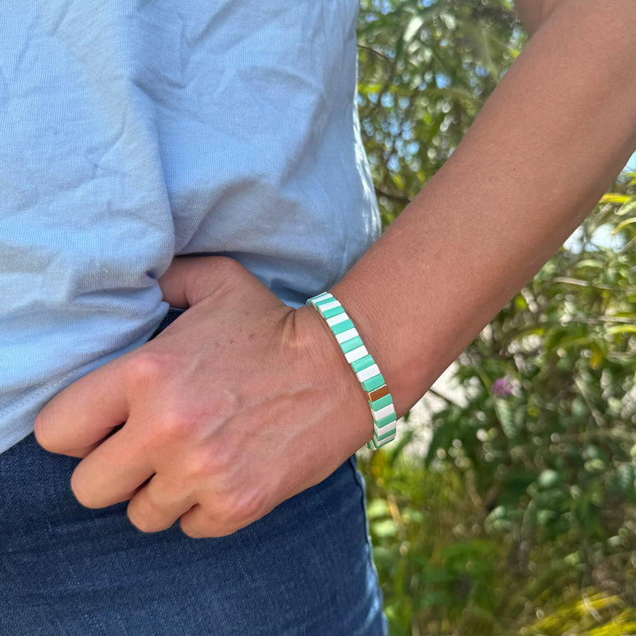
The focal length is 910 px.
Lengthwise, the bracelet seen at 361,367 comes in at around 6.0 cm.
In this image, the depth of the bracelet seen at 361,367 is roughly 33.5 cm.
